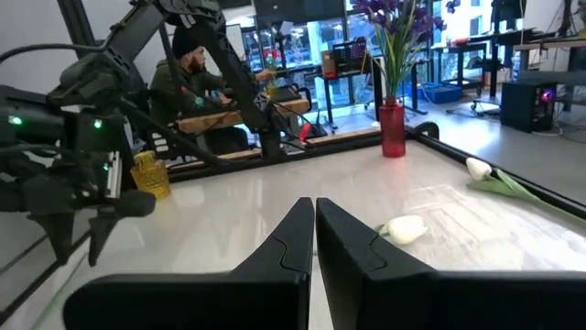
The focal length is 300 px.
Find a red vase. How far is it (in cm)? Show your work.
Position in the image: (391, 110)
Opposite edges: (391, 98), (393, 157)
Size in pixels = sqrt((393 - 391)^2 + (157 - 98)^2) = 59 px
True size ≈ 13.5 cm
Distance = focal length * true size / size in pixels = 300 * 13.5 / 59 = 68.6 cm
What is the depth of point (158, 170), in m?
0.649
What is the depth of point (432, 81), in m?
4.837
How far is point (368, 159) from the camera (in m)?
0.693
